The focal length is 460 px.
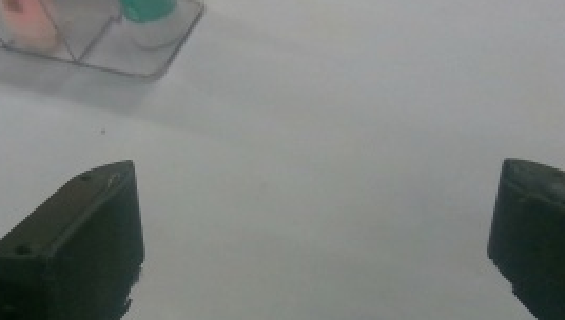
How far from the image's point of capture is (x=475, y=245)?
157 mm

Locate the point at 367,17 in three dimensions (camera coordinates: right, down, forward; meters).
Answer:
(0.042, -0.070, 0.231)

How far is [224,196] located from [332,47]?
0.093 metres

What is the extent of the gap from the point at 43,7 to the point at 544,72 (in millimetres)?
217

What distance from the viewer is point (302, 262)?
15.8 cm

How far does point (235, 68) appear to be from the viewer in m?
0.216

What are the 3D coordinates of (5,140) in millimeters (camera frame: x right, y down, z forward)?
(-119, -8, 198)

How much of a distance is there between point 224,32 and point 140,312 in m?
0.141

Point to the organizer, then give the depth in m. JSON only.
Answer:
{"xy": [144, 47], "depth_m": 0.212}

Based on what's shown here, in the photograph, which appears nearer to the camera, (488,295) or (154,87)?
(488,295)

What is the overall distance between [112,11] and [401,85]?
0.125 metres

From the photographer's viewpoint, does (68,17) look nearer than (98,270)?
No

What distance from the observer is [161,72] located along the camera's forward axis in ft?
0.710

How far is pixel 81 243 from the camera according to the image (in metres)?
0.073

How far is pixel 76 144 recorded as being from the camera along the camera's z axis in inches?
7.66

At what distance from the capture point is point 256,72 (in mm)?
213

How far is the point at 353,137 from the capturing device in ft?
0.617
